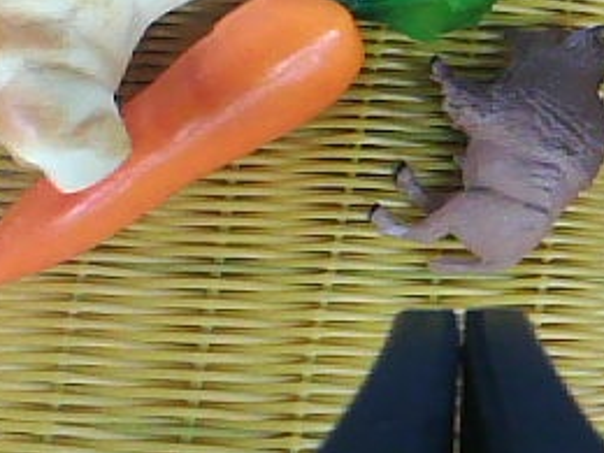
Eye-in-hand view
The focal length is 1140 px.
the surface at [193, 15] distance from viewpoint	15.0 inches
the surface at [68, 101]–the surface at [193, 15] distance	2.6 inches
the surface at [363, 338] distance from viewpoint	14.3 inches
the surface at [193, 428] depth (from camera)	14.2 inches
